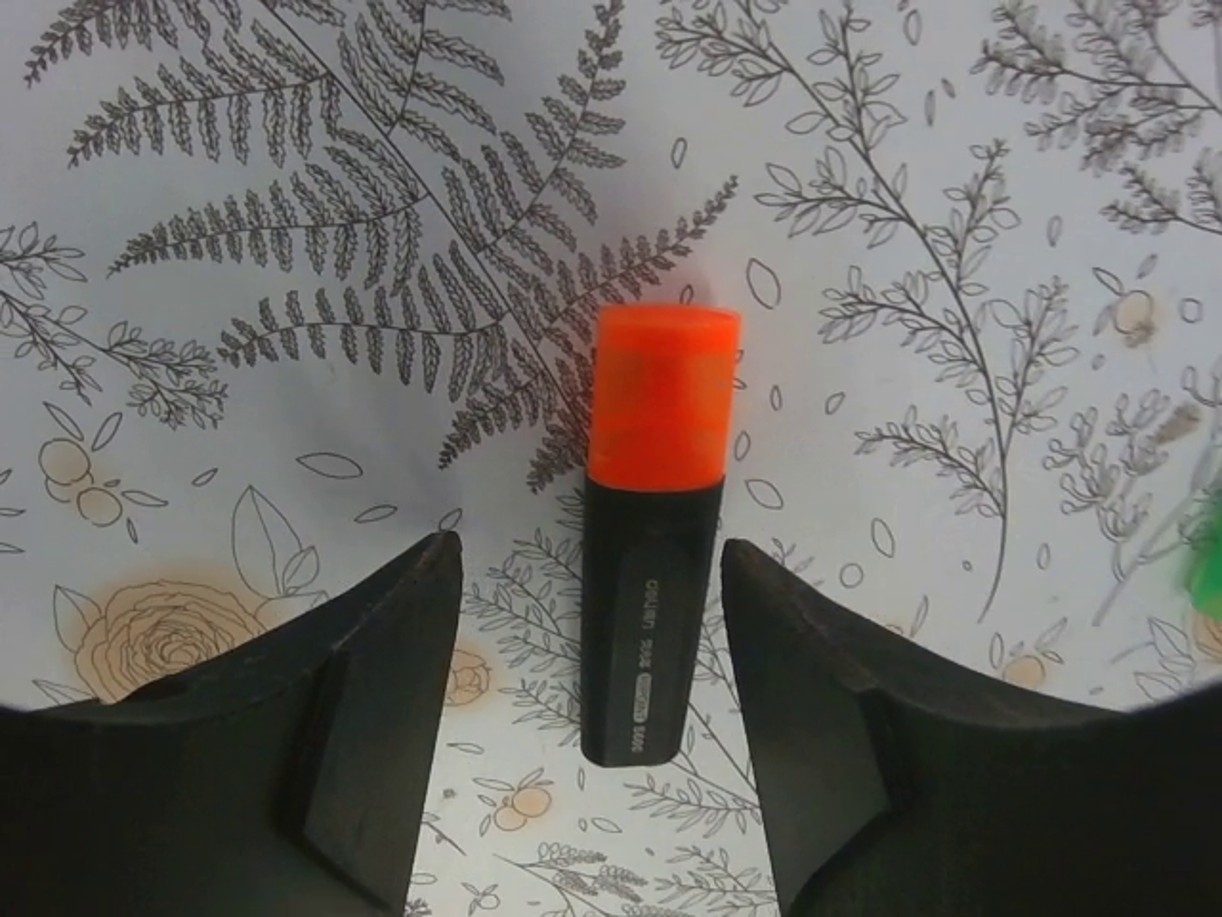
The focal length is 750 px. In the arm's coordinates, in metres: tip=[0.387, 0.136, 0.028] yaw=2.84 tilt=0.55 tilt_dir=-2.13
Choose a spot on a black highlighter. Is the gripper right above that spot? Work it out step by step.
Black highlighter: at (650, 631)
Where the gripper would land: (589, 555)
Gap right in the image ≈ 0.013 m
Gap up in the image ≈ -0.017 m
Image right, in the arm's axes = (cos(yaw), sin(yaw)) = (cos(2.84), sin(2.84)) = (-0.955, 0.297)
Image up, in the arm's axes = (-sin(yaw), cos(yaw)) = (-0.297, -0.955)
Move = gap right × image right + gap up × image up = 0.013 × (-0.955, 0.297) + (-0.017) × (-0.297, -0.955) = (-0.007, 0.020) m
Target = tip + move = (0.387, 0.136) + (-0.007, 0.020) = (0.380, 0.156) m
Distance to move = √((-0.007)² + 0.020²) = 0.021 m
Lined up (within 0.02 m)? 0.021 ≥ 0.02, so no
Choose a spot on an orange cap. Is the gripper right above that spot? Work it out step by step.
Orange cap: at (663, 392)
Where the gripper would land: (589, 555)
Gap right in the image ≈ 0.012 m
Gap up in the image ≈ 0.035 m
Image right, in the arm's axes = (cos(yaw), sin(yaw)) = (cos(2.84), sin(2.84)) = (-0.955, 0.297)
Image up, in the arm's axes = (-sin(yaw), cos(yaw)) = (-0.297, -0.955)
Move = gap right × image right + gap up × image up = 0.012 × (-0.955, 0.297) + 0.035 × (-0.297, -0.955) = (-0.022, -0.030) m
Target = tip + move = (0.387, 0.136) + (-0.022, -0.030) = (0.365, 0.106) m
Distance to move = √((-0.022)² + (-0.030)²) = 0.037 m
Lined up (within 0.02 m)? 0.037 ≥ 0.02, so no
